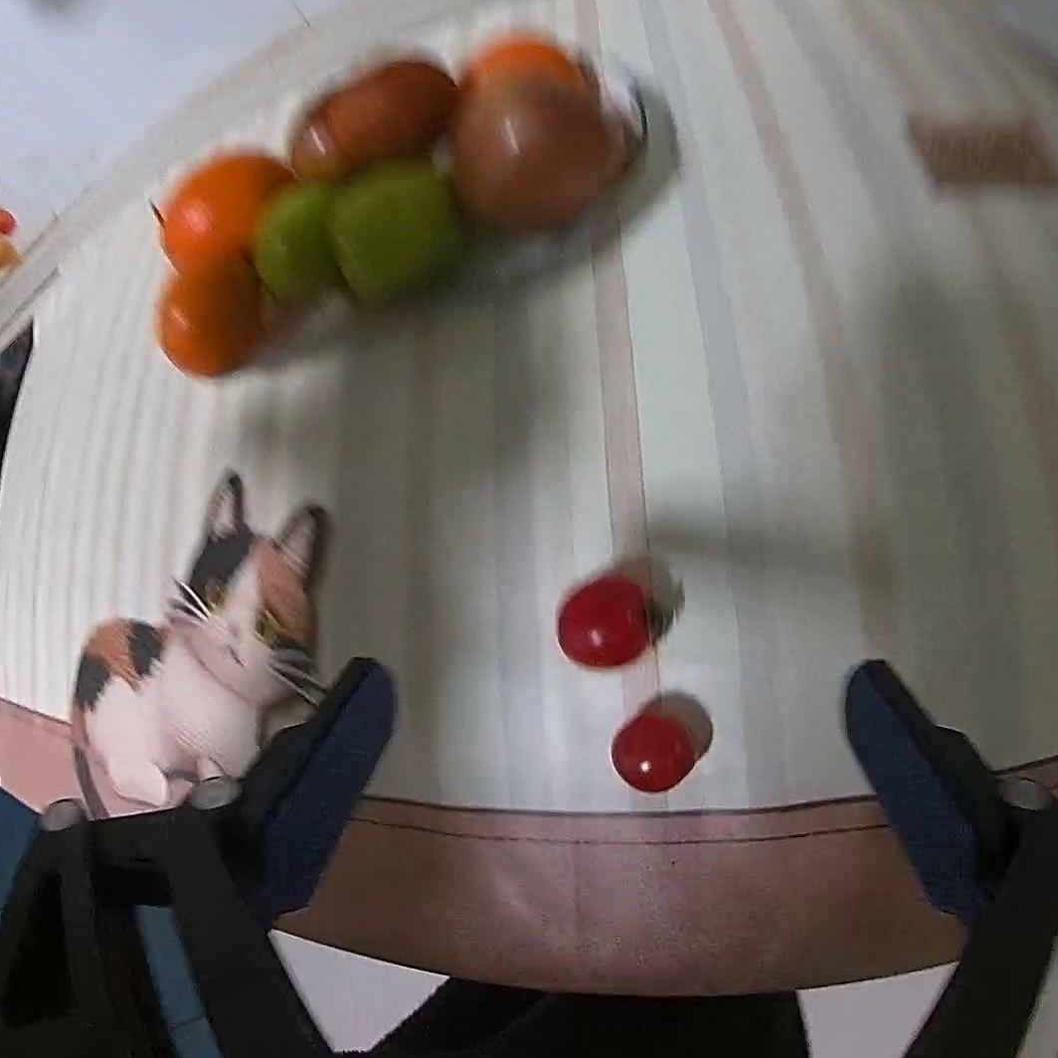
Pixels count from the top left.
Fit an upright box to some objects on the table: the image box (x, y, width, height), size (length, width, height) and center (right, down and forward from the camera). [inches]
- red cherry tomato: [612, 711, 85, 83], [1.0, 0.9, 0.8], [1.6, 2.8, 7.3] in

